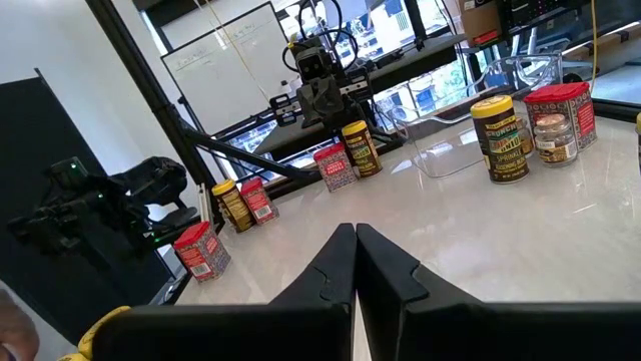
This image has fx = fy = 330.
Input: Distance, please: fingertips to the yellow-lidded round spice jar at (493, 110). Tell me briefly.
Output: 14.3 inches.
